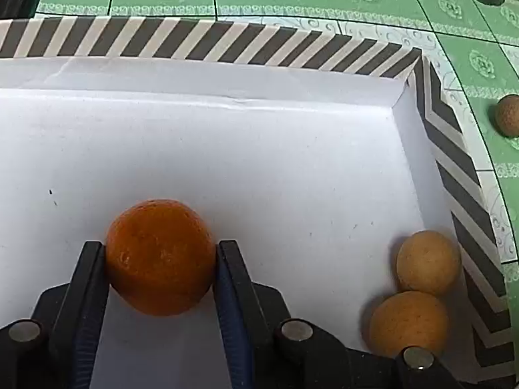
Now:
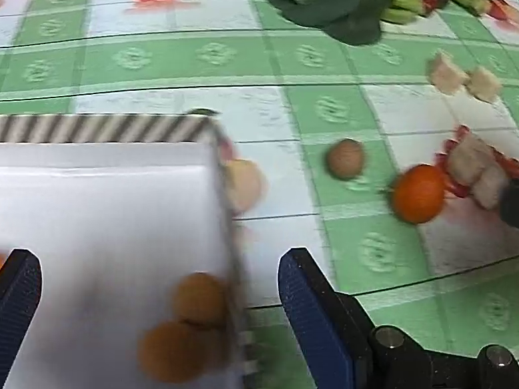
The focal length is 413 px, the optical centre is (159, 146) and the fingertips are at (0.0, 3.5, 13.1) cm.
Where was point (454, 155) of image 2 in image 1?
out of view
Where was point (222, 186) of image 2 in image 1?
[445, 129]
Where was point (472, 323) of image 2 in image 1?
out of view
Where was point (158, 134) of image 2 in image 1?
[362, 64]
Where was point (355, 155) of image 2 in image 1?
out of view
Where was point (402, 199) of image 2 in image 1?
out of view
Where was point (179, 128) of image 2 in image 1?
[386, 59]
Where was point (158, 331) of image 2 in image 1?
[393, 306]
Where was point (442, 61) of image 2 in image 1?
out of view
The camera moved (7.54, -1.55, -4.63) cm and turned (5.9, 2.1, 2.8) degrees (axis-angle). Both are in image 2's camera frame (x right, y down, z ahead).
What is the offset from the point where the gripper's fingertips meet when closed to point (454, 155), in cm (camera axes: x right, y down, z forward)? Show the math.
In image 1: out of view, so can't triangulate
Depth by eye ~ 20.4 cm
Right of the camera ~ 18.0 cm
Down from the camera ~ 0.6 cm
From the fingertips = (right, down, depth) - fingertips = (18.0, 0.6, 20.4) - (0.0, 3.5, 13.1) = (18.0, -2.9, 7.3) cm
Would the fingertips close on that exact spot? no
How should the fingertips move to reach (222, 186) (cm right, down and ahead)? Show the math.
In image 1: (445, 129)
Lens distortion: too large to triangulate
Depth by eye ~ 18.0 cm
Right of the camera = (x - centre x) * depth / focal length = (222 - 159) * 18.0 / 413 = 2.7 cm
Down from the camera = (y - centre y) * depth / focal length = (186 - 146) * 18.0 / 413 = 1.7 cm
From the fingertips = (right, down, depth) - fingertips = (2.7, 1.7, 18.0) - (0.0, 3.5, 13.1) = (2.7, -1.8, 4.9) cm
Would the fingertips close on that exact spot? no
